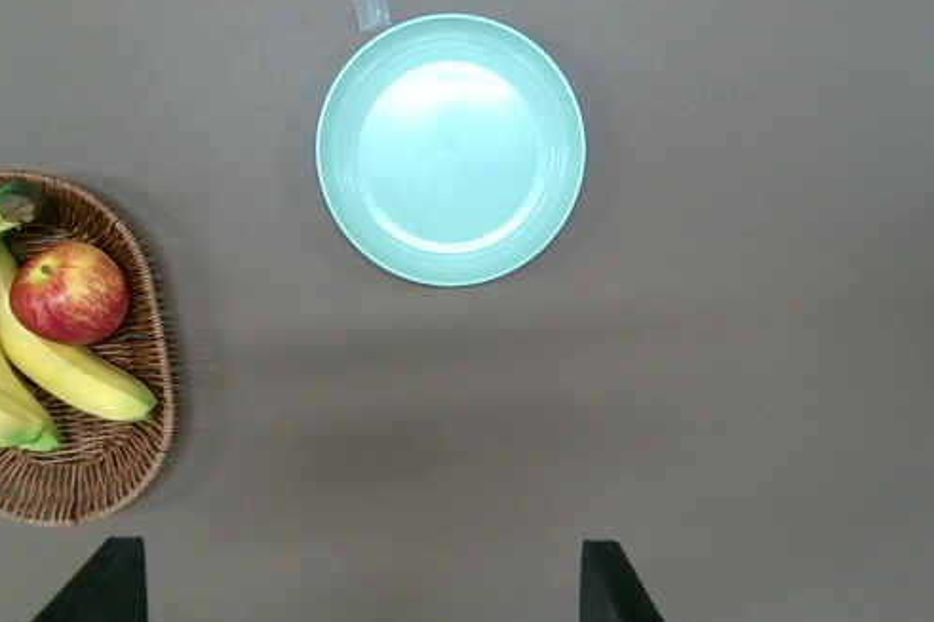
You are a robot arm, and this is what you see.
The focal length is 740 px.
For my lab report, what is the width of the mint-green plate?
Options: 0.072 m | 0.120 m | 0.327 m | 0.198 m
0.198 m
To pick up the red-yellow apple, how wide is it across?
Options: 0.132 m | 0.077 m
0.077 m
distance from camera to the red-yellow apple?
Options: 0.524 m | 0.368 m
0.524 m
